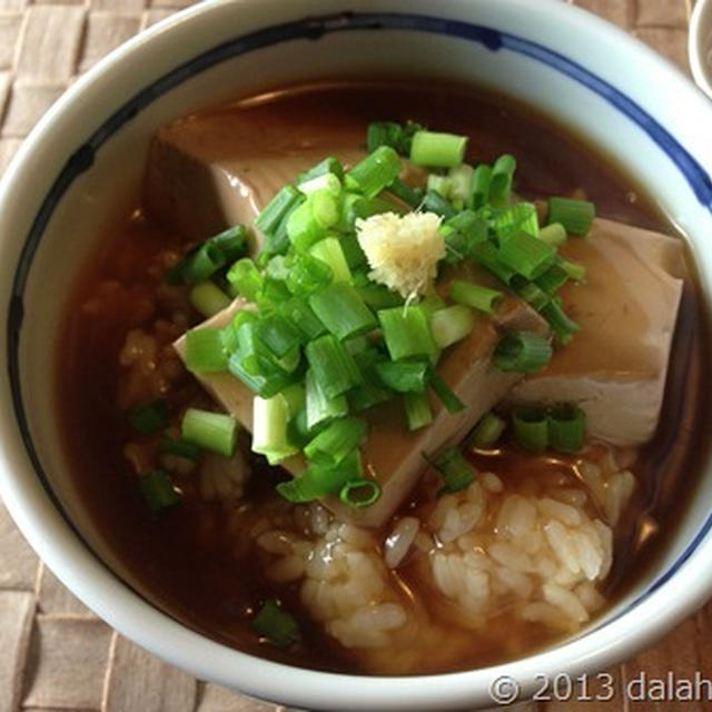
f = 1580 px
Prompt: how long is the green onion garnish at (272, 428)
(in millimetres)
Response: My estimate is 11 mm.

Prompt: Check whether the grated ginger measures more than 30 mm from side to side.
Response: No.

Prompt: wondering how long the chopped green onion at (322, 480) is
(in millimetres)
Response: It's about 14 mm long.

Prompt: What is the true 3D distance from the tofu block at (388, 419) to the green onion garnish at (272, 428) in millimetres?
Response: About 20 mm.

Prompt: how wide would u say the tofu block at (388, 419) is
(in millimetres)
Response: Roughly 46 mm.

